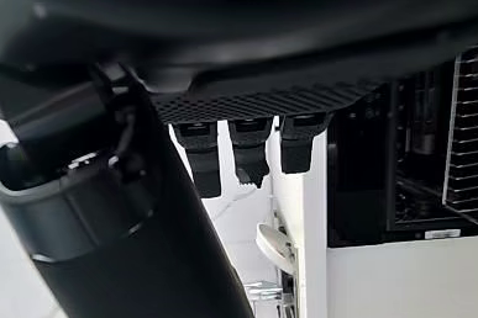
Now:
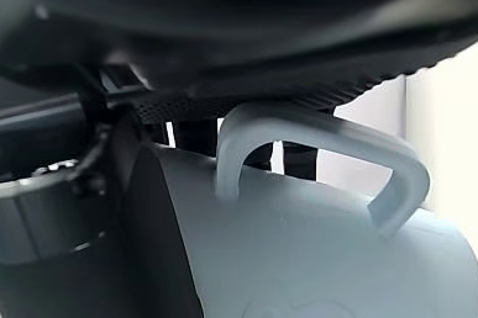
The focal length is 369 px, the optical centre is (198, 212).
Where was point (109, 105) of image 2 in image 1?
on the gripper
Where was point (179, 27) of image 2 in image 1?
on the gripper
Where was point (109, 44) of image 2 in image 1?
on the gripper
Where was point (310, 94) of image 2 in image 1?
on the gripper
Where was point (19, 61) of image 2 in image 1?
on the gripper
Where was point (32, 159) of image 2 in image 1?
on the gripper
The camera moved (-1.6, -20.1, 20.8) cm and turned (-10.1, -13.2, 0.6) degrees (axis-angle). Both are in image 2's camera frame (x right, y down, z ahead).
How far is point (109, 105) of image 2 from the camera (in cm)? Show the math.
In image 1: it moves with the camera, so can't triangulate
Depth by eye ≈ 6.2 cm
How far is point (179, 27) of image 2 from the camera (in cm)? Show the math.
In image 1: it moves with the camera, so can't triangulate
Depth by eye ≈ 4.5 cm
